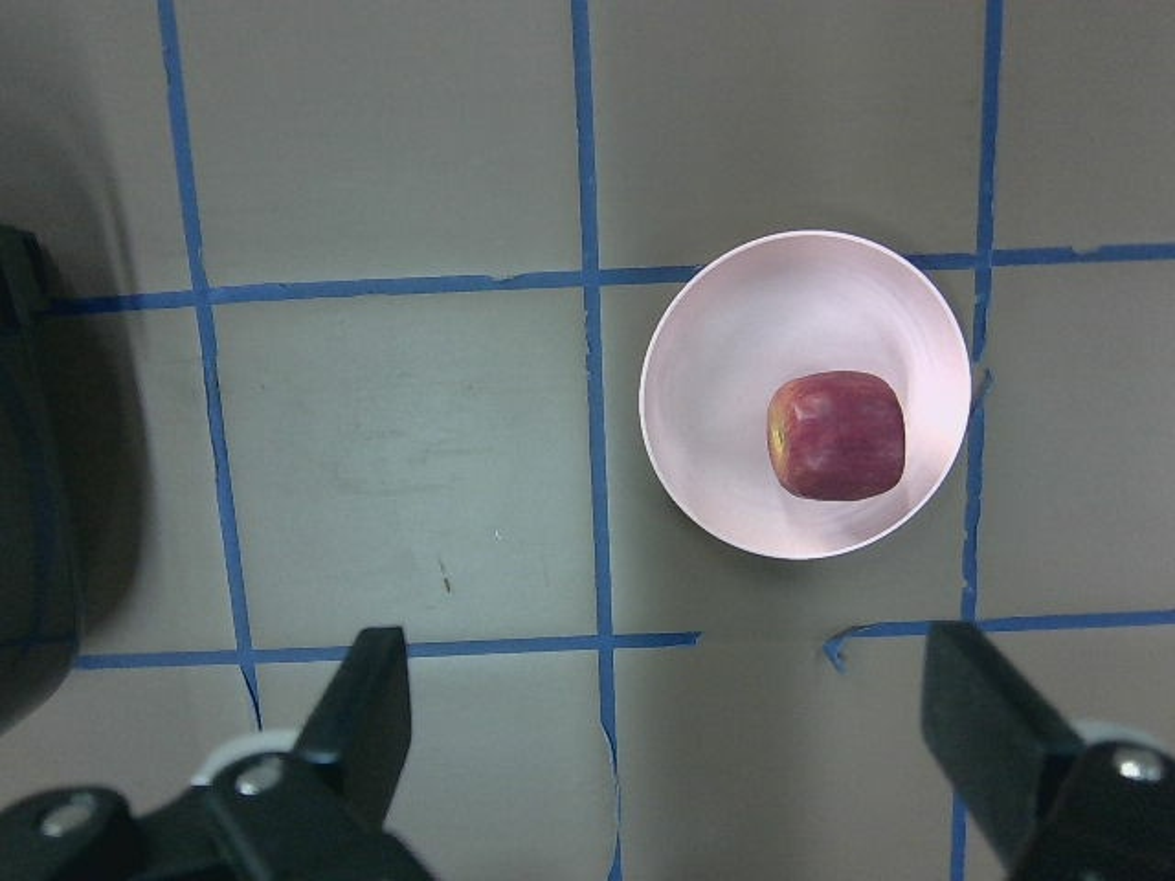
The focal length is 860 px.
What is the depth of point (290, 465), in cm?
54.0
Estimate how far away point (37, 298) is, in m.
0.507
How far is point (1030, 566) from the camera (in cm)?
55.4
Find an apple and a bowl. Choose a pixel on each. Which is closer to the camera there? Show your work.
Apple: at (834, 423), depth ≈ 46.1 cm
Bowl: at (810, 301), depth ≈ 51.9 cm
Comparison: 46.1 < 51.9
Closer to the camera: apple
